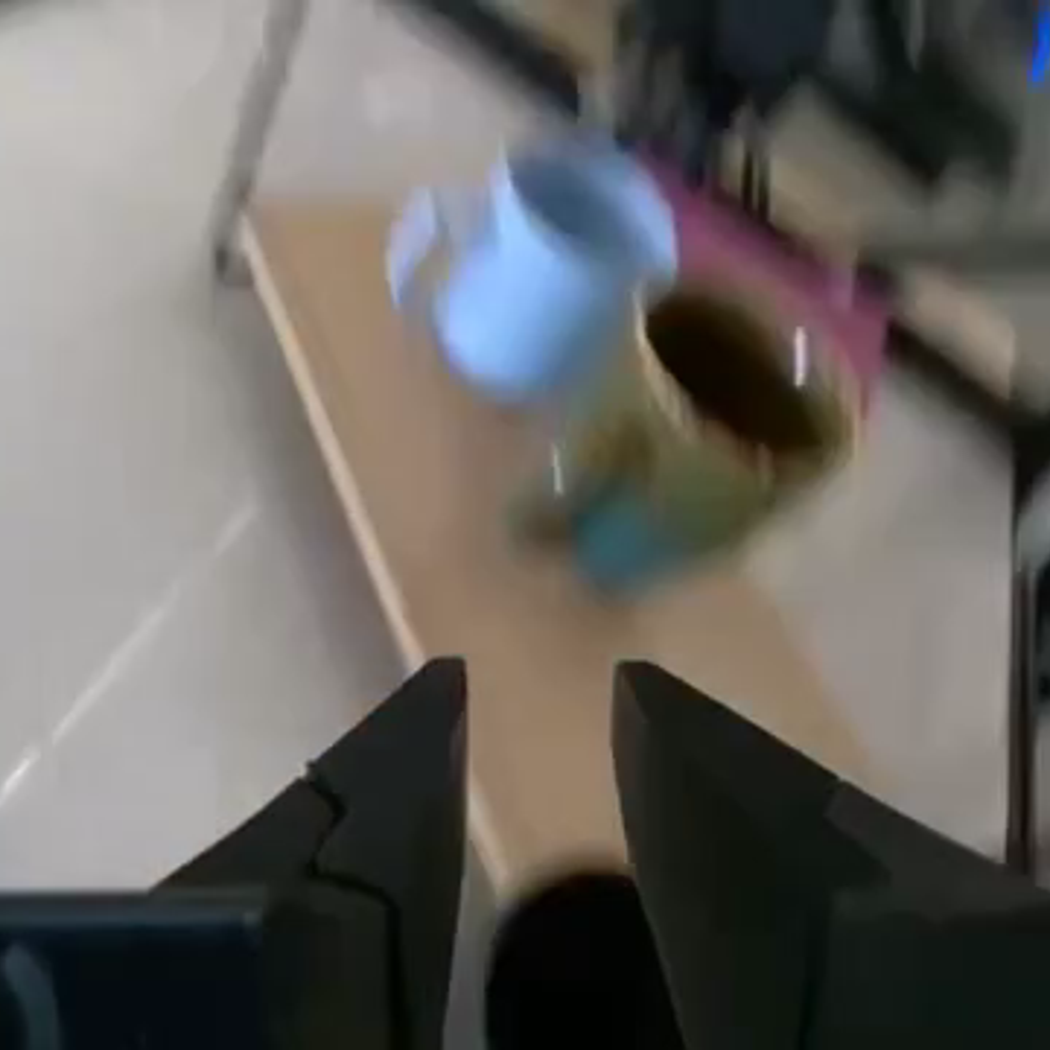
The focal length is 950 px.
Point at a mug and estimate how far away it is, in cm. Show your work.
Location: (576, 217)
Endpoints: (441, 345), (629, 158)
Span in pixels = sqrt((629 - 441)**2 + (345 - 158)**2) = 265 px
Actual span ~ 12.0 cm
Distance from the camera = focal length * actual span / span in pixels = 950 * 12.0 / 265 = 43.0 cm
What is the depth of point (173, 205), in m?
0.493
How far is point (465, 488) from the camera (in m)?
0.410
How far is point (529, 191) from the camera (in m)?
0.408
